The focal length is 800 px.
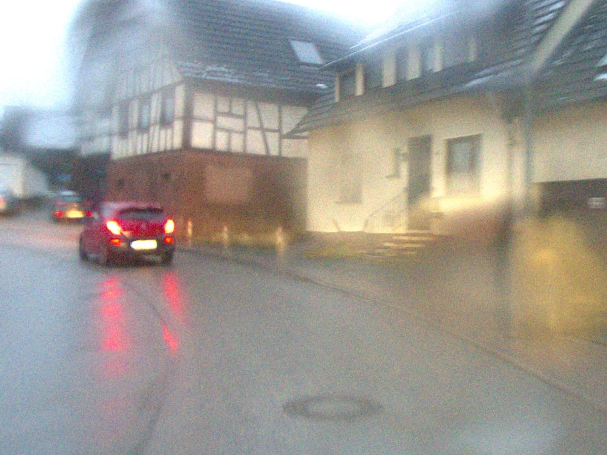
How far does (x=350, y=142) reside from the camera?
77.7 feet

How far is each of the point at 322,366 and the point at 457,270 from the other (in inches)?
434

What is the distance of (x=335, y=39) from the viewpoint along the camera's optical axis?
31.3 m

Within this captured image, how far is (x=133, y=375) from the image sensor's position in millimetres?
7688

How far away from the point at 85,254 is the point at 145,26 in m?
13.7

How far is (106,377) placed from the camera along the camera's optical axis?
7.48m

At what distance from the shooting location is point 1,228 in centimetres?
3894

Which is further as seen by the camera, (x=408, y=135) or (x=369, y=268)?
(x=408, y=135)

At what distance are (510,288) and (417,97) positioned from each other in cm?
712

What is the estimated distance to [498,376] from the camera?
23.3ft

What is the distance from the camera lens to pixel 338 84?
24664 mm

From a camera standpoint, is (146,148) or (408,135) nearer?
(408,135)

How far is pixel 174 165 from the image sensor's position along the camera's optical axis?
26.5 m

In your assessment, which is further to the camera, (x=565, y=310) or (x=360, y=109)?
(x=360, y=109)

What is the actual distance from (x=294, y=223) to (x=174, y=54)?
6740 millimetres

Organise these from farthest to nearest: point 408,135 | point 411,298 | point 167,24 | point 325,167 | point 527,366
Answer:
point 167,24, point 325,167, point 408,135, point 411,298, point 527,366

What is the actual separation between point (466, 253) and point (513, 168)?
2678mm

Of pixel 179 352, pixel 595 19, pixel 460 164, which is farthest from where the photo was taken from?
pixel 460 164

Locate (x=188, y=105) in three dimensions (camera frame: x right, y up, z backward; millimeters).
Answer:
(-3714, 3789, -26078)

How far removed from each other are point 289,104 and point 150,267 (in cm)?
1119

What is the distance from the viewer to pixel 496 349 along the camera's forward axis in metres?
8.38

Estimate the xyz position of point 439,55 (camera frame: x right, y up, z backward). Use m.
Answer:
(3.35, 4.06, -19.39)

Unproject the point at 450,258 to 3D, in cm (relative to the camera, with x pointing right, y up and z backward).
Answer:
(353, -72, -1895)
